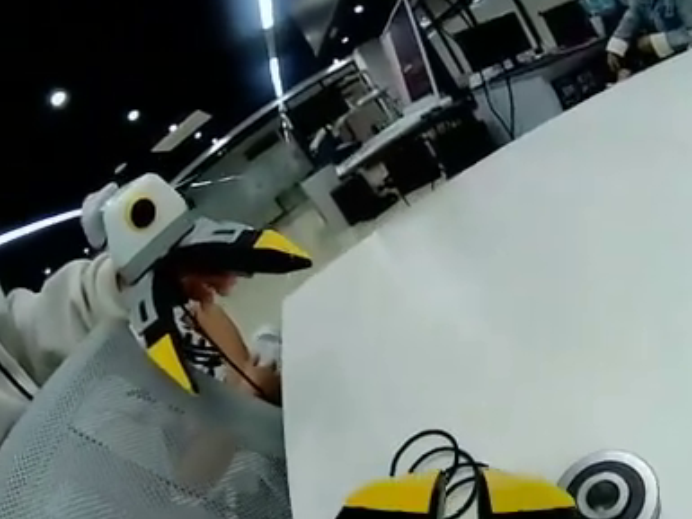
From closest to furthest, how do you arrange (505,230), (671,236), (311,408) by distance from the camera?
(671,236) < (311,408) < (505,230)

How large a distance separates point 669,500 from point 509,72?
246.1cm

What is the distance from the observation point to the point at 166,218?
0.931 feet

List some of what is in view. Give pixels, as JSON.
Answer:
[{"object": "rings", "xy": [435, 453]}]

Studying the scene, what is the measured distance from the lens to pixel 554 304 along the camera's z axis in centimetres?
21.5

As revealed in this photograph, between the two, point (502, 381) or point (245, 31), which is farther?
point (245, 31)

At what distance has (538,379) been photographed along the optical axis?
6.91 inches

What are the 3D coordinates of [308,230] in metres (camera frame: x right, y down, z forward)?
(-0.476, -0.356, 4.718)

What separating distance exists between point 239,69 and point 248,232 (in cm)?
464.8

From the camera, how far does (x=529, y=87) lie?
172.7cm

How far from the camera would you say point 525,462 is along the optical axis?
14.0 cm

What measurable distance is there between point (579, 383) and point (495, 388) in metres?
0.050

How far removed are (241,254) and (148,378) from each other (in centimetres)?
13.1

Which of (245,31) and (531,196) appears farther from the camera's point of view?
(245,31)

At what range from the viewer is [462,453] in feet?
0.548

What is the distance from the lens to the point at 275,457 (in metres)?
0.286

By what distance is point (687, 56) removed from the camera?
53.3cm

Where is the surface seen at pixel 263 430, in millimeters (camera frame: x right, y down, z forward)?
(-80, 145, 306)
